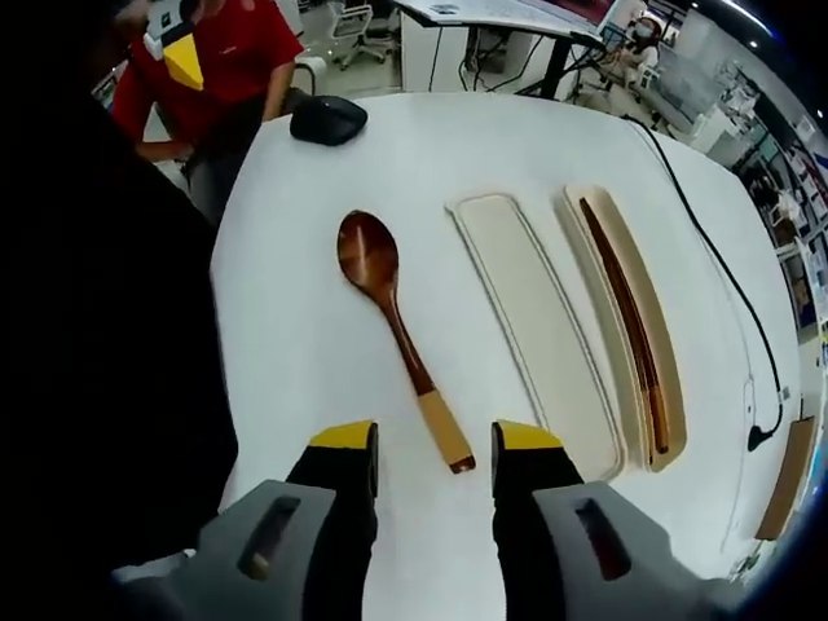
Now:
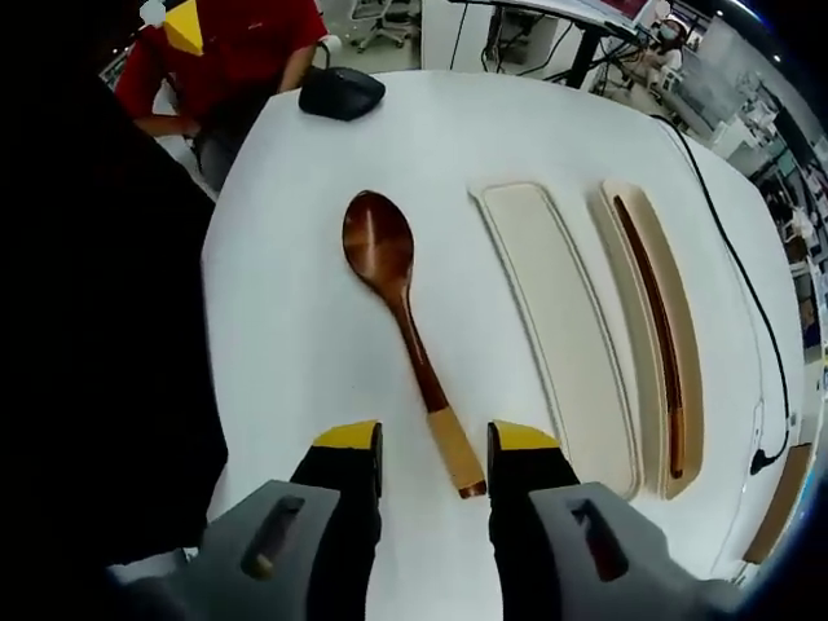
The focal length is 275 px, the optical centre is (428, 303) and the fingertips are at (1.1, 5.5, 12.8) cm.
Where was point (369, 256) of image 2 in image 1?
[361, 266]
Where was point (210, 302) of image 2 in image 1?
[219, 316]
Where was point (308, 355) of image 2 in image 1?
[311, 354]
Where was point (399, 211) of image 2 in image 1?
[384, 227]
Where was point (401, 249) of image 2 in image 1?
[388, 258]
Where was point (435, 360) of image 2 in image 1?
[422, 352]
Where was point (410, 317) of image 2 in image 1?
[398, 316]
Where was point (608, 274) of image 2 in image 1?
[576, 273]
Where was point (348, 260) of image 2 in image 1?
[343, 271]
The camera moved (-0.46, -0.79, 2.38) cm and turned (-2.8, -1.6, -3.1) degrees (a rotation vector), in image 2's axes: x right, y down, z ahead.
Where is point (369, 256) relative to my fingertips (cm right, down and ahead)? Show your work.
In image 1: (361, 266)
Lens distortion: small
Without the rotation = (361, 266) rotated by (2.8, 1.6, 3.1) degrees = (371, 249)
Shift in y = 249 - 256 = -7 px, too small to triangulate
Depth: about 14.9 cm
Right of the camera = (x - centre x) * depth / focal length = (369 - 428) * 14.9 / 275 = -3.2 cm
Down from the camera = (y - centre y) * depth / focal length = (256 - 303) * 14.9 / 275 = -2.5 cm
From the fingertips = (right, down, depth) - fingertips = (-3.2, -2.5, 14.9) - (1.1, 5.5, 12.8) = (-4.3, -8.0, 2.1) cm
Would closing now pinch that exact spot? no
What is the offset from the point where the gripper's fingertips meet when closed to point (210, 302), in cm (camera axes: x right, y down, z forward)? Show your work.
In image 1: (219, 316)
Lens distortion: too large to triangulate
Depth: about 15.0 cm
Right of the camera: about -15.6 cm
Down from the camera: about -0.1 cm
From the fingertips = (right, down, depth) - fingertips = (-15.6, -0.1, 15.0) - (1.1, 5.5, 12.8) = (-16.7, -5.6, 2.2) cm
Would closing now pinch that exact spot? no
